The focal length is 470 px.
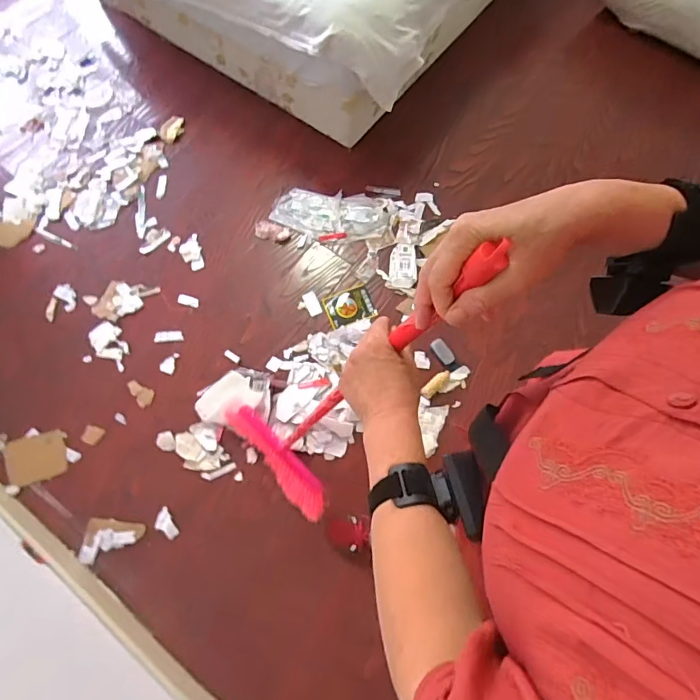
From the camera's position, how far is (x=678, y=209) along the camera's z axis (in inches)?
12.28

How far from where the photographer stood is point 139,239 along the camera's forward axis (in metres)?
1.350

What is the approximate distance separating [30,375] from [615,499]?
1.391 metres

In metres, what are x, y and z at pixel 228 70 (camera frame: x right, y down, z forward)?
(-0.398, -0.921, 1.460)

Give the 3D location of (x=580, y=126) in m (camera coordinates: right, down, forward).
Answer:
(0.775, -0.757, 1.508)

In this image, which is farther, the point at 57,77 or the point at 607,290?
the point at 57,77

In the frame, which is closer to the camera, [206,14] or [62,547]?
[62,547]

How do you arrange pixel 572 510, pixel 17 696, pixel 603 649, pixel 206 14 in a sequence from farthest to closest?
pixel 206 14 → pixel 17 696 → pixel 572 510 → pixel 603 649

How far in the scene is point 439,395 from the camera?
1233 millimetres

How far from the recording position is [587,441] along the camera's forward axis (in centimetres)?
26.8

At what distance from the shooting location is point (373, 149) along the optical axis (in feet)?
4.822

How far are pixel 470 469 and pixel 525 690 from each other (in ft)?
0.644

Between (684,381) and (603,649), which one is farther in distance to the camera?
(684,381)

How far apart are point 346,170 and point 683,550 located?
145.7 cm

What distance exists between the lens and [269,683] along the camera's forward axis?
1068mm

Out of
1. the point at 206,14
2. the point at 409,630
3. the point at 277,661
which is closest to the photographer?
the point at 409,630

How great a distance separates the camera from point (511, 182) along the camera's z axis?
1.477 m

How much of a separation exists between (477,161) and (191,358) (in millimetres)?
1045

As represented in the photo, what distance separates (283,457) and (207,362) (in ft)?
1.124

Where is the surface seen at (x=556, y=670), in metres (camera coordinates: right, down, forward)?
(0.089, 0.136, 0.217)

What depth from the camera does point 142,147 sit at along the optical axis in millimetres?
1426

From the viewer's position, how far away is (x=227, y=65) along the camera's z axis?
1434mm
